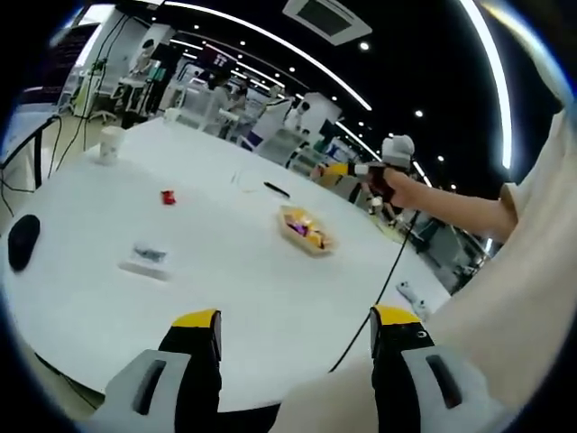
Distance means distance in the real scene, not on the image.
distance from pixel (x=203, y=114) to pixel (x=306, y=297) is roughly 207.3 centimetres
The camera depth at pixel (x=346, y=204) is 143.6 centimetres.
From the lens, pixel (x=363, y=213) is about 158.9 centimetres away.
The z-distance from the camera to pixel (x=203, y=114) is 165.3 centimetres.
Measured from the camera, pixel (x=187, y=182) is 45.6 centimetres away.
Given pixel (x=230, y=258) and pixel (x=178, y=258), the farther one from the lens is pixel (x=230, y=258).
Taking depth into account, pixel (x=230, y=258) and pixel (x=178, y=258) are 9.9 centimetres apart.
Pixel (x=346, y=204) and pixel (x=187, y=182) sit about 120.6 centimetres from each other.
